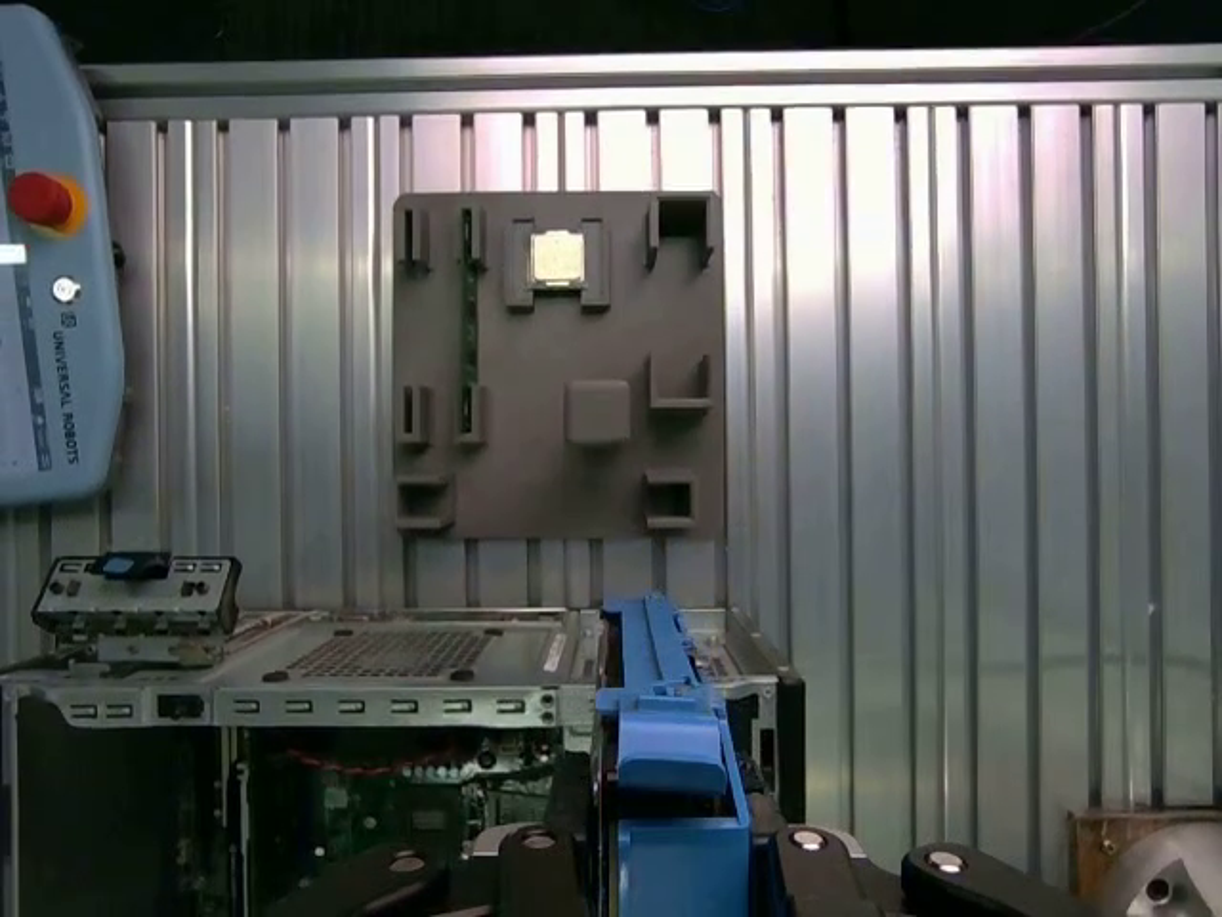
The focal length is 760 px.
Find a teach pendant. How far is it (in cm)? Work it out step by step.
Location: (48, 287)
Edges: (63, 44), (63, 501)
Apparent span = 501 - 44 = 457 px
Physical span ≈ 27.1 cm
Distance = focal length × physical span / apparent span = 760 × 27.1 / 457 = 45.1 cm
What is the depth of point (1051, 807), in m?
0.48
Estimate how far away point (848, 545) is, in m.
0.48
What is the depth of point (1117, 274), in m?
0.48
